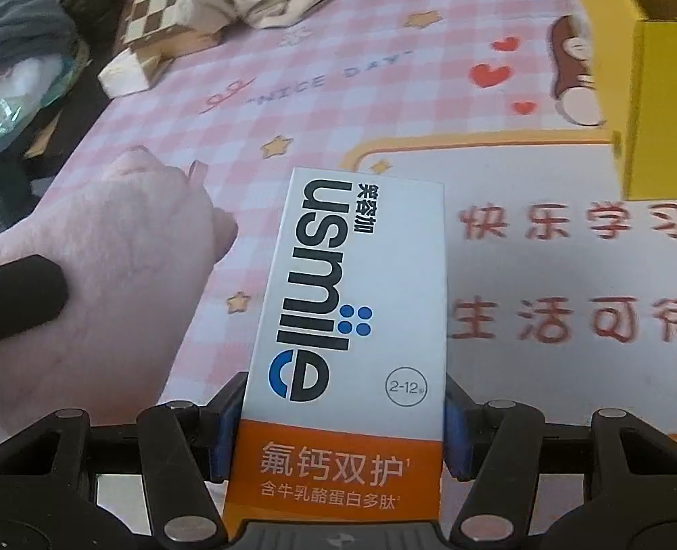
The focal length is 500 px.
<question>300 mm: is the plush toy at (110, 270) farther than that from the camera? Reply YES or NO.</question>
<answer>NO</answer>
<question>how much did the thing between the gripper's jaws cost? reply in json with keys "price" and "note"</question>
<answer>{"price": null, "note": "can't tell from the photo, no price is visible"}</answer>
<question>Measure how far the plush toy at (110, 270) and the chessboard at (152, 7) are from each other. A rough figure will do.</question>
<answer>571 mm</answer>
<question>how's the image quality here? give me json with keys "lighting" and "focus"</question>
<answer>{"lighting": "fairly even, a bit dull", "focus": "a little soft, but the large print is readable"}</answer>
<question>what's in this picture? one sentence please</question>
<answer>a black gripper is around a white and orange usmile box on a pink checkered surface, with a pink plush toy on the left and part of a yellow box at the upper right.</answer>
